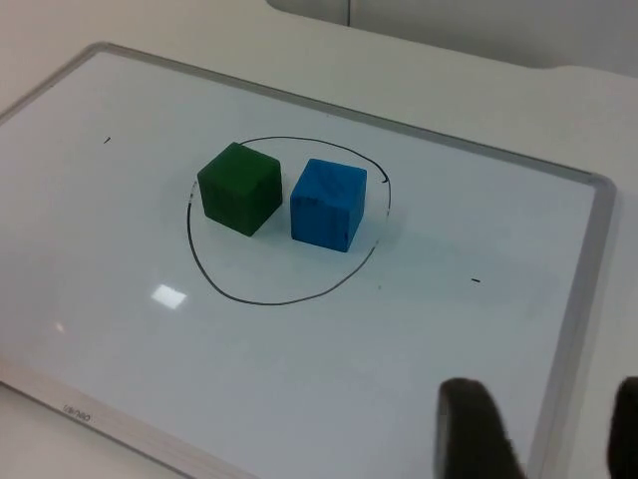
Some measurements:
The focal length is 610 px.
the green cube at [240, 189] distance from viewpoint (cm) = 48
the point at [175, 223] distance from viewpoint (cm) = 53
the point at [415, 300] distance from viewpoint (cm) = 47
